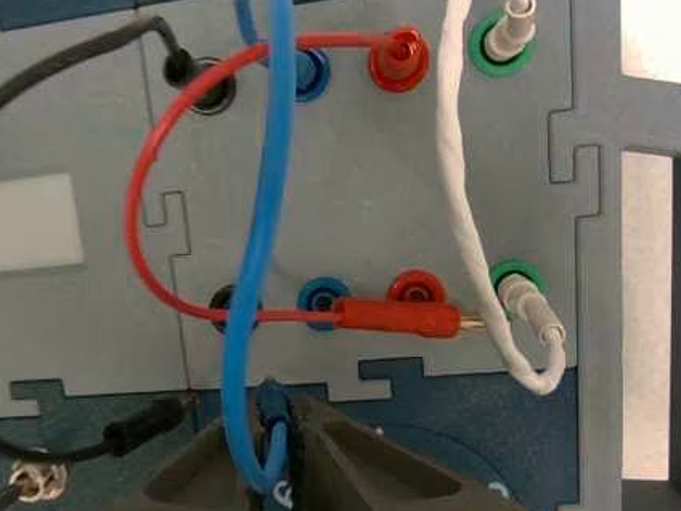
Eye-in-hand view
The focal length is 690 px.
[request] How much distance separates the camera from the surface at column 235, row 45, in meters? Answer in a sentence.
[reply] The surface at column 235, row 45 is at a depth of 0.17 m.
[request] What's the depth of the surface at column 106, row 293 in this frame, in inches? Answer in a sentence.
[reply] In this image, the depth of the surface at column 106, row 293 is roughly 7 in.
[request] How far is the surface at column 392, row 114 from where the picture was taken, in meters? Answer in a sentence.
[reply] The surface at column 392, row 114 sits 0.17 m from the camera.
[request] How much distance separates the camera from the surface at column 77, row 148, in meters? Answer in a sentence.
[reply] Measured from the camera, the surface at column 77, row 148 is 0.17 m away.
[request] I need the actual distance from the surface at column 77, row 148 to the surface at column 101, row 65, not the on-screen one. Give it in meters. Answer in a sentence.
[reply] A straight line from the surface at column 77, row 148 to the surface at column 101, row 65 would be 0.02 m long.
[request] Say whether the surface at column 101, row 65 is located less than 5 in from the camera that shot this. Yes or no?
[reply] no
